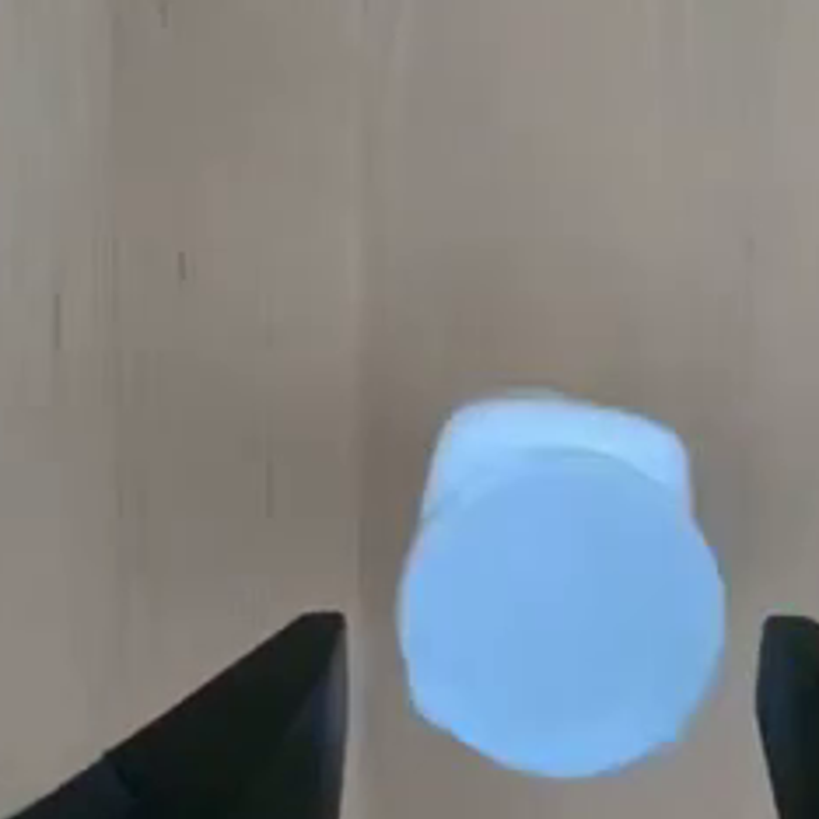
Can you estimate how wide the white medicine bottle actually is?
1.5 in

